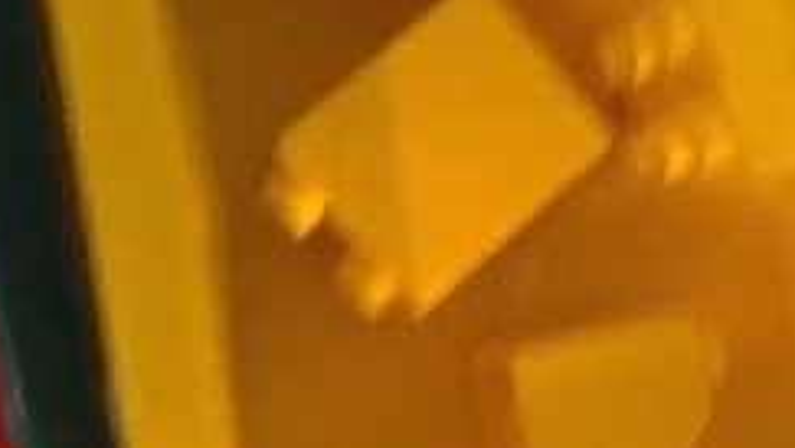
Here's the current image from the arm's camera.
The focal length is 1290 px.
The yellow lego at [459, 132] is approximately 4 centimeters in width.
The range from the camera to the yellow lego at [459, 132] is 18 centimeters.
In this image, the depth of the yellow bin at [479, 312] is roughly 22 centimeters.
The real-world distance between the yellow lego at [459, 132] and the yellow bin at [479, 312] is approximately 4 centimeters.
